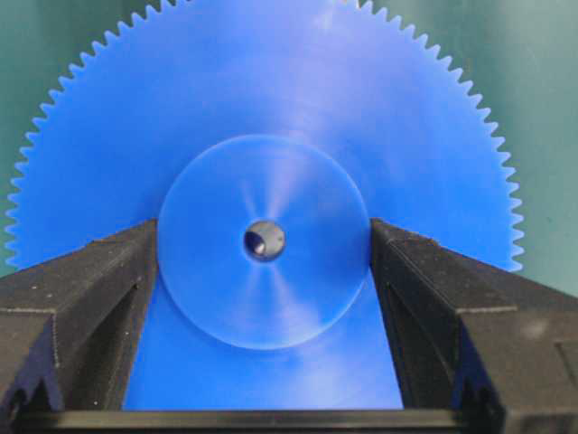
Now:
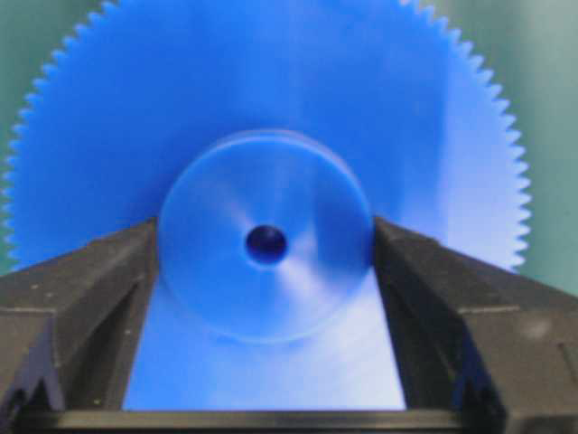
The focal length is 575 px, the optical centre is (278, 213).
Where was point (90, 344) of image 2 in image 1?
on the gripper
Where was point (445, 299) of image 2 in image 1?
on the gripper
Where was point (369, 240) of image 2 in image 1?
moved
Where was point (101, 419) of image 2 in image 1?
on the gripper
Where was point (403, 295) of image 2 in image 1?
on the gripper
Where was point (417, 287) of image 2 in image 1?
on the gripper
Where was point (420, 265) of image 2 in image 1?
on the gripper
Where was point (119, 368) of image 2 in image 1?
on the gripper
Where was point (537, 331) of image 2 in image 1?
on the gripper
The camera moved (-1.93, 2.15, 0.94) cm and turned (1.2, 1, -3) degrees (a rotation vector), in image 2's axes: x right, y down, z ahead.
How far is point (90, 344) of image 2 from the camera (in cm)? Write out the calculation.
Match in image 1: it moves with the camera, so can't triangulate
Depth by eye ≈ 13.3 cm
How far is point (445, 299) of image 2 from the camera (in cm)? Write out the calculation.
Match in image 1: it moves with the camera, so can't triangulate
Depth by eye ≈ 10.5 cm
